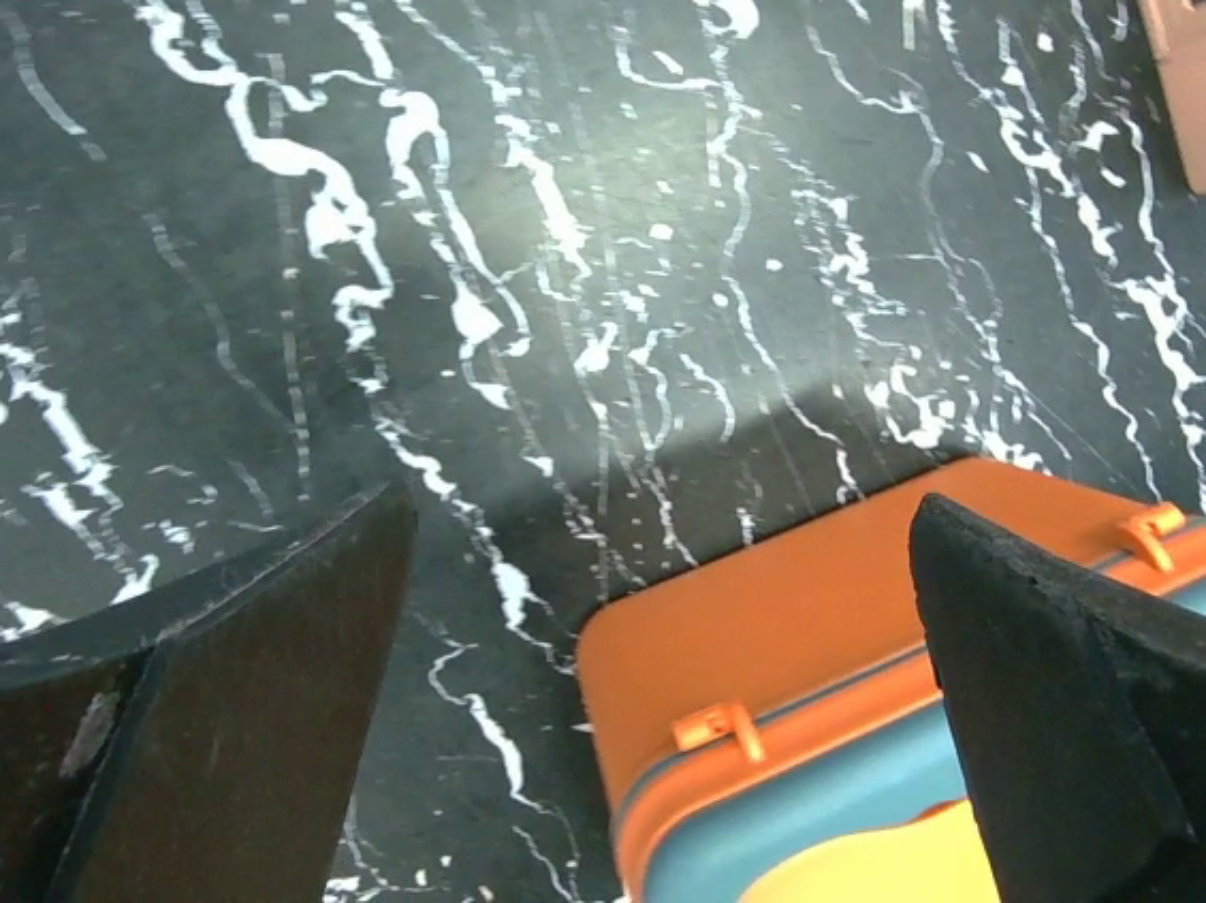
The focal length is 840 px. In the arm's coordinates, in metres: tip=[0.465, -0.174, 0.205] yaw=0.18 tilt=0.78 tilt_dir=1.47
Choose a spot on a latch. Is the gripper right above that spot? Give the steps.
Latch: pixel (713, 722)
Spot straight below the gripper: (542, 384)
Error right in the picture ≈ 0.030 m
Error up in the picture ≈ -0.077 m
Picture right, in the arm's axes = (cos(yaw), sin(yaw)) = (cos(0.18), sin(0.18)) = (0.984, 0.179)
Picture up, in the arm's axes = (-sin(yaw), cos(yaw)) = (-0.179, 0.984)
Move = error right * picture right + error up * picture up = 0.030 * (0.984, 0.179) + (-0.077) * (-0.179, 0.984) = (0.043, -0.070) m
New position = tip + move = (0.465, -0.174) + (0.043, -0.070) = (0.508, -0.244) m
Length of the move = sqrt(0.043^2 + (-0.070)^2) = 0.082 m
Lined up (within 0.02 m)? 0.082 >= 0.02, so no
